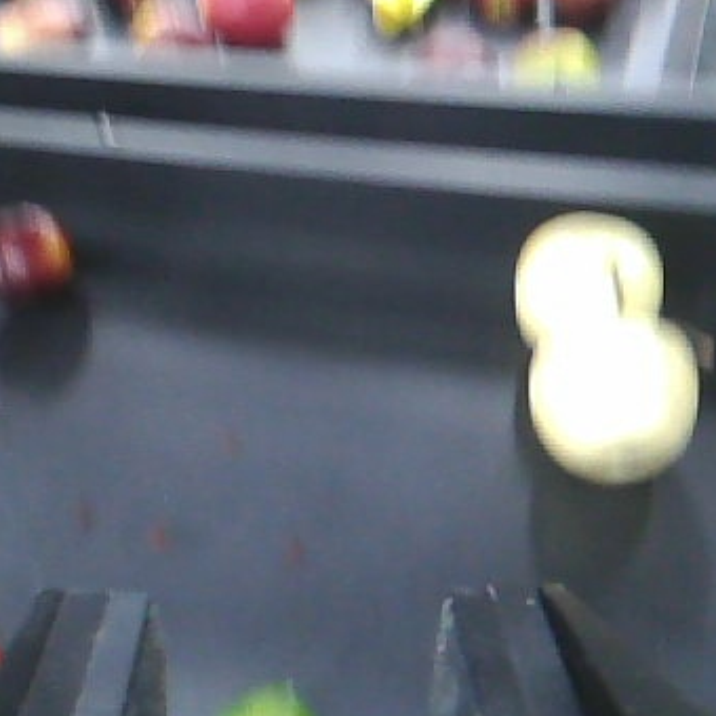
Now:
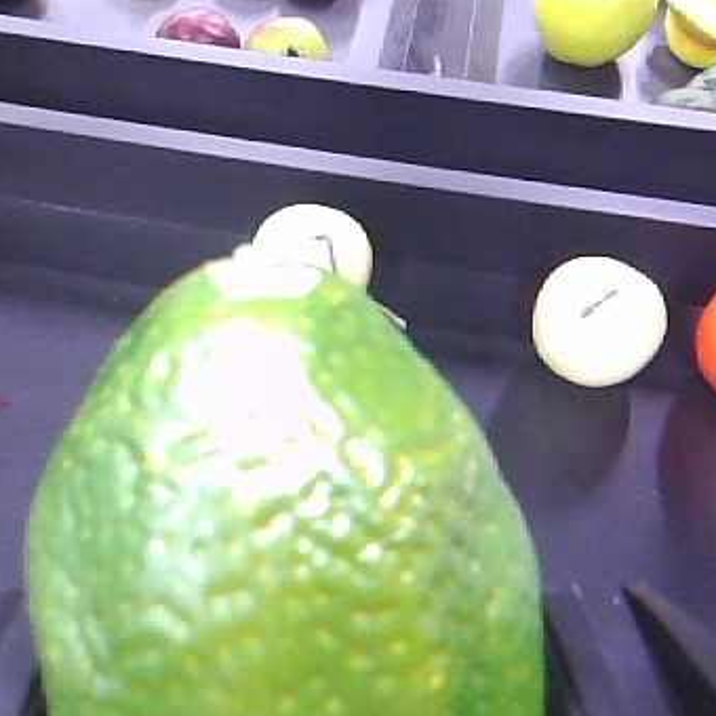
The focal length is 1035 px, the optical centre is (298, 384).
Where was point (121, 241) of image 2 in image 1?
[367, 278]
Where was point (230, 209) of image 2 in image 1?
[495, 238]
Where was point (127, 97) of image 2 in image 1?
[376, 135]
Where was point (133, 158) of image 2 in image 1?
[383, 188]
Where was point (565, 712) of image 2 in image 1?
on the gripper
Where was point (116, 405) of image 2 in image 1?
moved
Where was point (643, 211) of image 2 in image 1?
out of view
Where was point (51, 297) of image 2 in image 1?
[292, 336]
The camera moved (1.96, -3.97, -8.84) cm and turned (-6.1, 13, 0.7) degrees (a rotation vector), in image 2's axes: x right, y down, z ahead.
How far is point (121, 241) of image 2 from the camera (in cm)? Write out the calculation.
Match in image 1: (367, 278)
Lens distortion: small
Without the rotation = (367, 278) rotated by (6.1, -13, -0.7) degrees = (128, 163)
Parallax in y = 163 - 241 = -78 px
Pixels from centre = 163 - 384 = -221 px
Depth = (focal length × move down - pixels from centre × move ahead) / parallax = (1035 × (-3.97) - (-221) × (-8.84)) / (-78) = (-4108.95 - 1953.64) / (-78) = -6062.59 / (-78) = 77.7 cm
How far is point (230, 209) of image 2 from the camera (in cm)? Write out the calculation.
Match in image 1: (495, 238)
Lens distortion: small
Without the rotation = (495, 238) rotated by (6.1, -13, -0.7) degrees = (257, 126)
Parallax in y = 126 - 209 = -83 px
Pixels from centre = 126 - 384 = -258 px
Depth = (focal length × move down - pixels from centre × move ahead) / parallax = (1035 × (-3.97) - (-258) × (-8.84)) / (-83) = (-4108.95 - 2280.72) / (-83) = -6389.67 / (-83) = 77.0 cm
